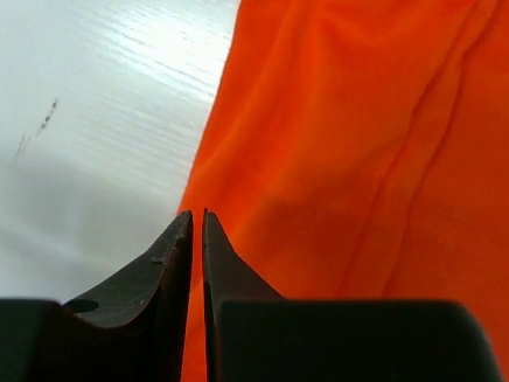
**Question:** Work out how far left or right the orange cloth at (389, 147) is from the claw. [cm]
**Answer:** Right by 8.1 centimetres

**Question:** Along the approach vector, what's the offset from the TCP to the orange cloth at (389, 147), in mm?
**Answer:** About 52 millimetres

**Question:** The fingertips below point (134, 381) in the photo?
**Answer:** No

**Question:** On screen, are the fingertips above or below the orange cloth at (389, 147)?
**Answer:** Below

